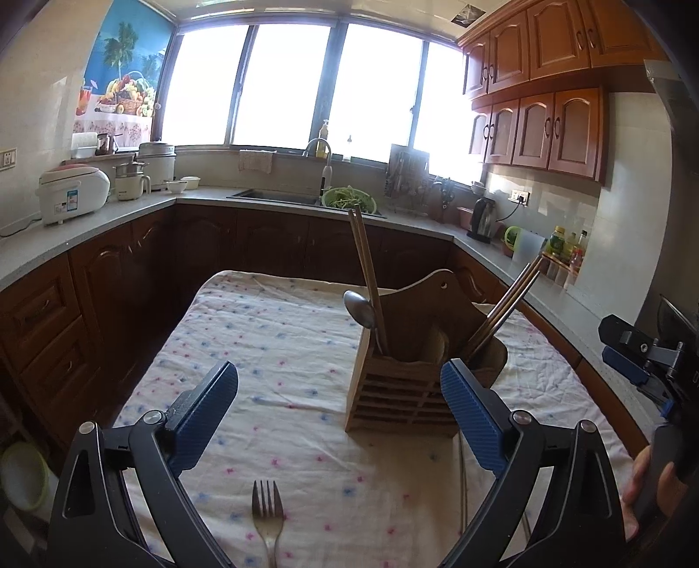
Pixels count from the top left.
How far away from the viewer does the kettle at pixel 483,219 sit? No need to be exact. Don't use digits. One hundred twenty-five centimetres
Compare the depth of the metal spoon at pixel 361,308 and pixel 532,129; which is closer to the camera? The metal spoon at pixel 361,308
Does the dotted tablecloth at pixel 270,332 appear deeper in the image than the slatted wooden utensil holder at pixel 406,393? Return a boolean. True
